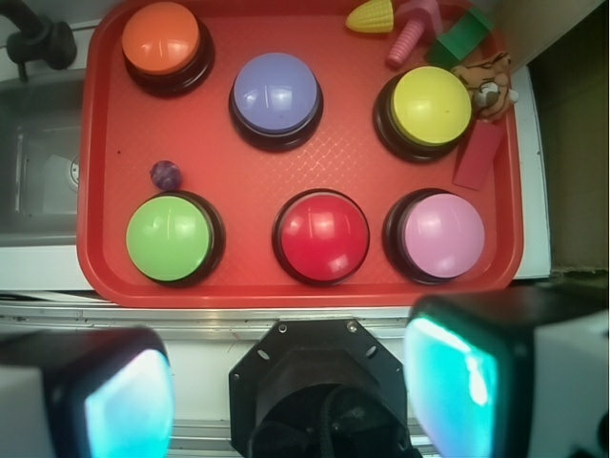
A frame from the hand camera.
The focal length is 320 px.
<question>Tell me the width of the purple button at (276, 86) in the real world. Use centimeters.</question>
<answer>Approximately 7.0 cm.</answer>
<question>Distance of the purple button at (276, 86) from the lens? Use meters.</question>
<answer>Approximately 0.260 m.</answer>
